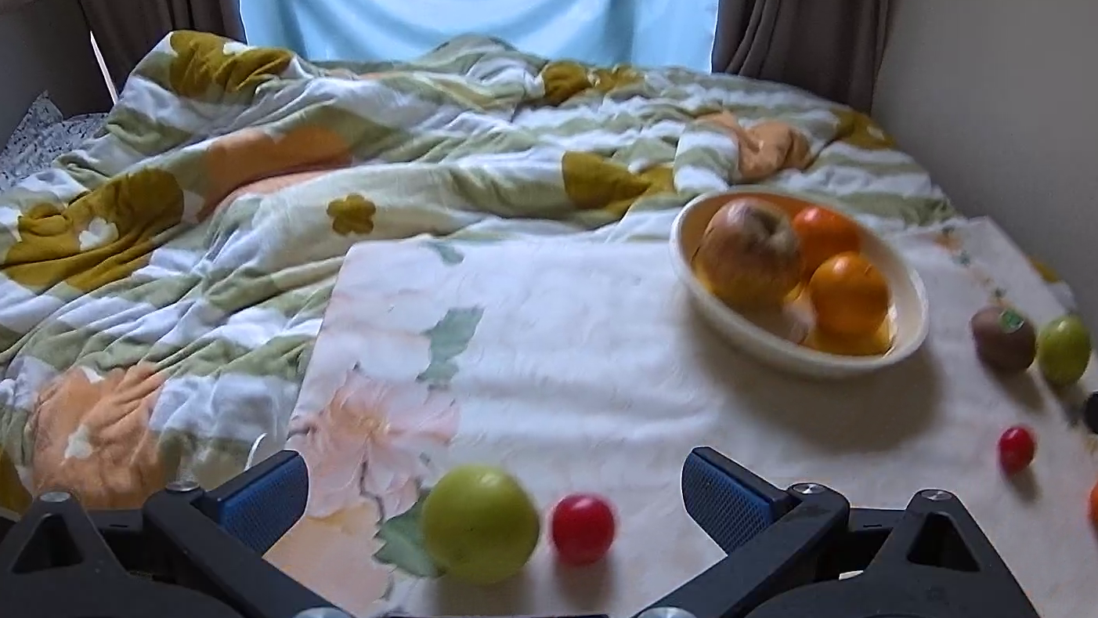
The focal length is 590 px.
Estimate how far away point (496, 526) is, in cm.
21.8
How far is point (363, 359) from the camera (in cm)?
34.0
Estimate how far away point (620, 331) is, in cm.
35.5
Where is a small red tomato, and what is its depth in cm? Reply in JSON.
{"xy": [582, 522], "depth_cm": 23.6}
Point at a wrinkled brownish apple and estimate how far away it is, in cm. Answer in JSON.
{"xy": [748, 258], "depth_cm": 32.2}
